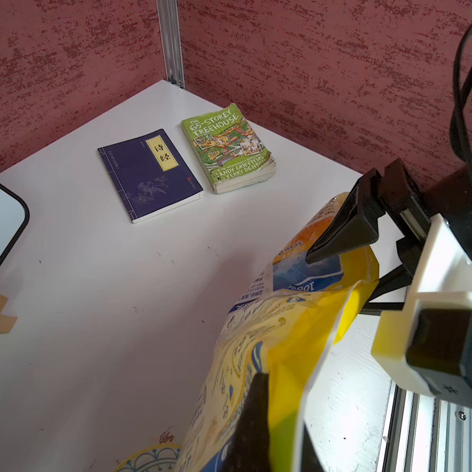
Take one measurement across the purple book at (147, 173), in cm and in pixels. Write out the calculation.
Physical span ~ 12.8 cm
Edges: (116, 188), (182, 158)
Span in the image = sqrt((182 - 116)**2 + (188 - 158)**2) = 72 px
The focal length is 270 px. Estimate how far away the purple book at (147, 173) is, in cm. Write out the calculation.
Distance = focal length * physical span / span in the image = 270 * 12.8 / 72 = 48.0 cm
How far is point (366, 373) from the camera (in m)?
0.374
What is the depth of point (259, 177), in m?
0.529
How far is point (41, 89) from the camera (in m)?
0.475
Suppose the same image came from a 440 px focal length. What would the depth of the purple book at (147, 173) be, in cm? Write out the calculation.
Distance = focal length * physical span / span in the image = 440 * 12.8 / 72 = 78.2 cm
